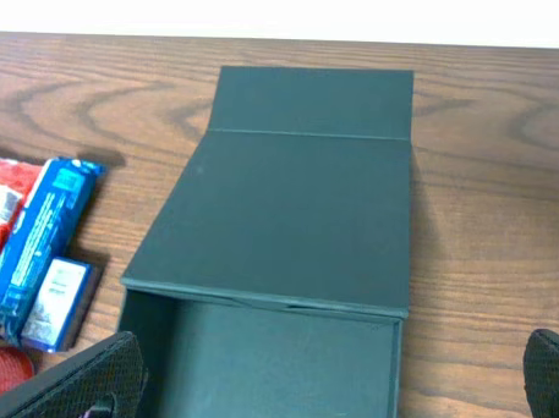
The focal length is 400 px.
Query: Operator check: the lid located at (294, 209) left or right of TCP?
A: right B: left
Result: B
Query: what's the forward distance to the lid from the fingertips along the tool axis
A: 6 inches B: 3 inches C: 9 inches
Result: C
